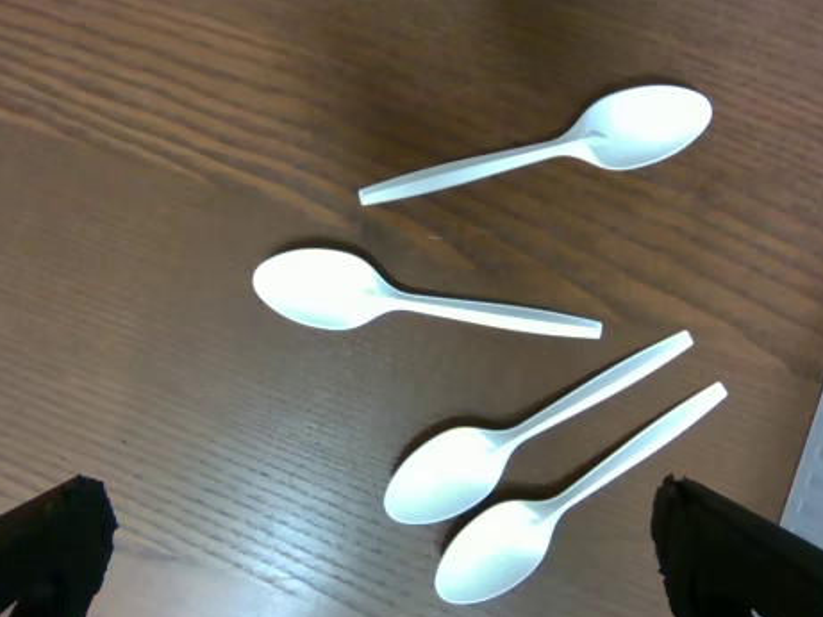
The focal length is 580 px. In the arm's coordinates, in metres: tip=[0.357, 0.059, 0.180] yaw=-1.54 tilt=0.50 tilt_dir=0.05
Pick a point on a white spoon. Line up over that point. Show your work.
White spoon: at (491, 557)
Going straight down, the gripper lands at: (375, 389)
Offset right in the image ≈ 0.057 m
Offset up in the image ≈ -0.080 m
Image right, in the arm's axes = (cos(yaw), sin(yaw)) = (cos(-1.54), sin(-1.54)) = (0.031, -1.000)
Image up, in the arm's axes = (-sin(yaw), cos(yaw)) = (1.000, 0.031)
Move = offset right · image right + offset up · image up = 0.057 · (0.031, -1.000) + (-0.080) · (1.000, 0.031) = (-0.078, -0.059) m
New position = tip + move = (0.357, 0.059) + (-0.078, -0.059) = (0.279, 0.000) m
Distance to move = √((-0.078)² + (-0.059)²) = 0.098 m
Lined up before the move (within 0.02 m)? 0.098 ≥ 0.02, so no
